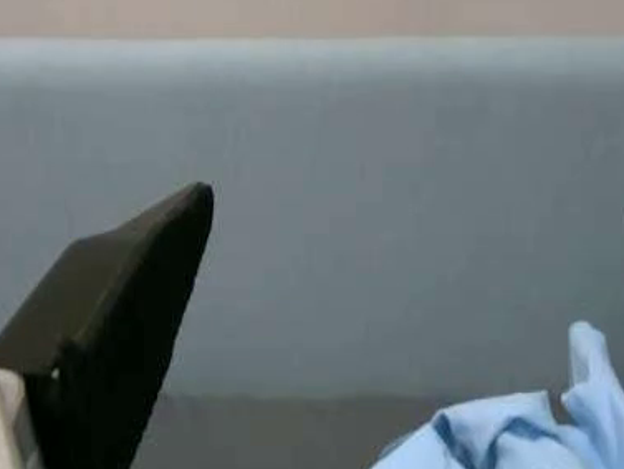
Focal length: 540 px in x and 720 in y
From pixel (305, 67), how far is pixel (67, 373), in centimeters? Say it as you would aloud.
Thirty-eight centimetres
For this image, determine the depth of pixel (103, 282). In centimeters, please. Say it as you would aloud.
Nine centimetres
State how much farther from the camera pixel (283, 10) is than pixel (305, 67). In centimeters, please. Say it as you would aloud.
Fourteen centimetres
How far back from the lens is pixel (138, 108), in centimeters? Say it as you would aloud.
Forty-six centimetres
how far is it pixel (320, 111) to pixel (103, 282)
In centimeters, please. Say it as you would aloud.
Thirty-six centimetres
